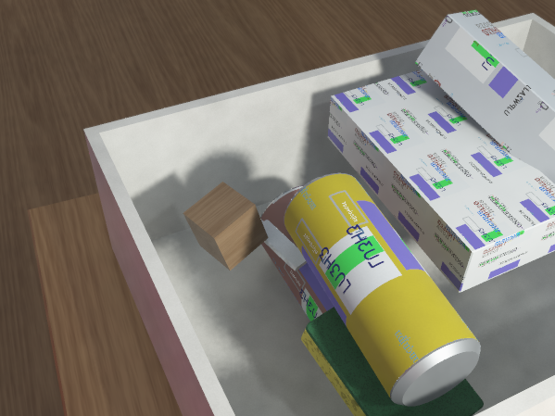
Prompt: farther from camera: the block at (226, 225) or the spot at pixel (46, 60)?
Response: the spot at pixel (46, 60)

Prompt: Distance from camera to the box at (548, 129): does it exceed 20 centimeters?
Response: yes

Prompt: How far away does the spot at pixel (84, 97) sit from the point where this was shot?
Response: about 189.0 centimeters

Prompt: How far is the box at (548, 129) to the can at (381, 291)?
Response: about 17.7 centimeters

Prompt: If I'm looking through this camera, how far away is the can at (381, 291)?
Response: about 34.3 centimeters

